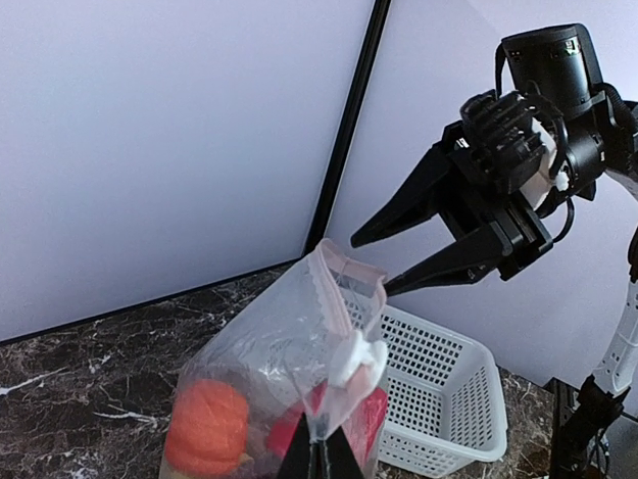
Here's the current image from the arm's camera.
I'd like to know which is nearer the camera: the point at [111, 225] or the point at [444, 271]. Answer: The point at [444, 271].
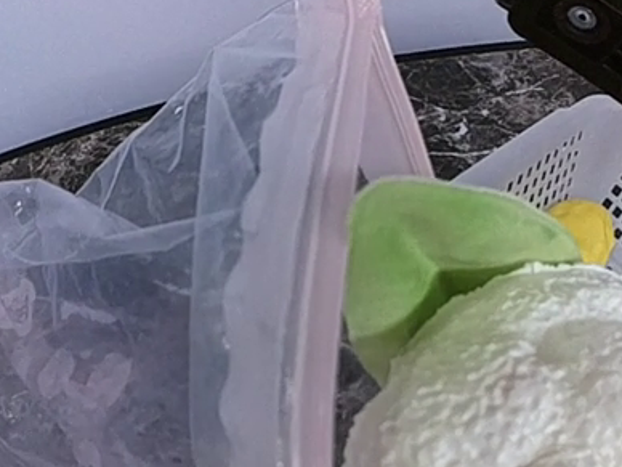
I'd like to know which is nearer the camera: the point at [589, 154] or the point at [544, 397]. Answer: The point at [544, 397].
